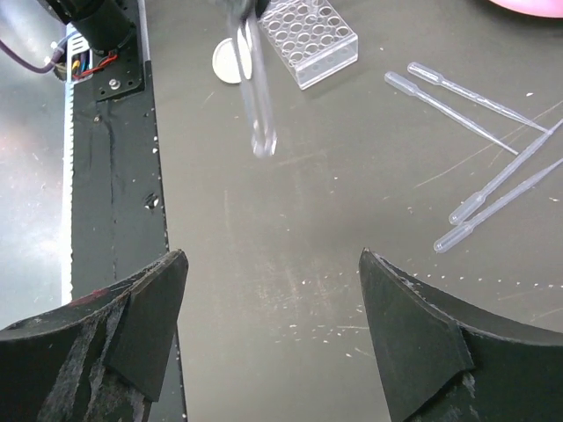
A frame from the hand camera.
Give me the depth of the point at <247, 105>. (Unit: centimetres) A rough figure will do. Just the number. 40
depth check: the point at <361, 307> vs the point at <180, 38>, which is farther point at <180, 38>
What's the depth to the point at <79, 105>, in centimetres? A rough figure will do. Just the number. 46
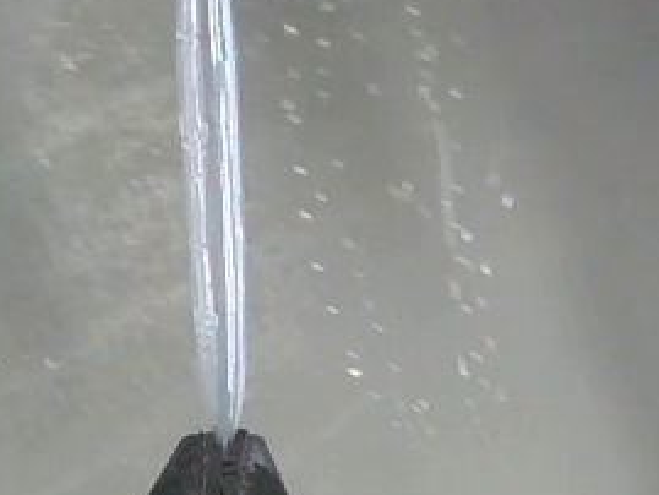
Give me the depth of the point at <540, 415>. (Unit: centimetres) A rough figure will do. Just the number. 34
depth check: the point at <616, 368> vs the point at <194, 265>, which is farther point at <616, 368>
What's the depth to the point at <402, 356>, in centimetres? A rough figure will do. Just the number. 30
